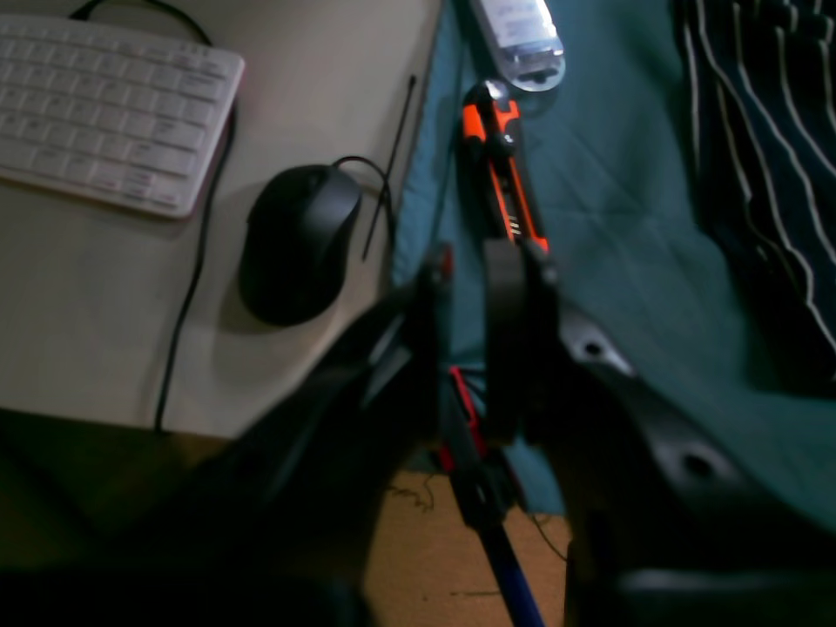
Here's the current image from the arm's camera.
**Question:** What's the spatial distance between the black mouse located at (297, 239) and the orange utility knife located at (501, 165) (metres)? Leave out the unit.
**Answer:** 0.137

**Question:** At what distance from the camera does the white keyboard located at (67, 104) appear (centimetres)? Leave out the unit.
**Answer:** 31.7

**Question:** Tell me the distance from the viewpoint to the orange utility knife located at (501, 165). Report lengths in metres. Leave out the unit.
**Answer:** 0.313

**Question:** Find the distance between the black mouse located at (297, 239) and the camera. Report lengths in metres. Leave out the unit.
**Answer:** 0.276

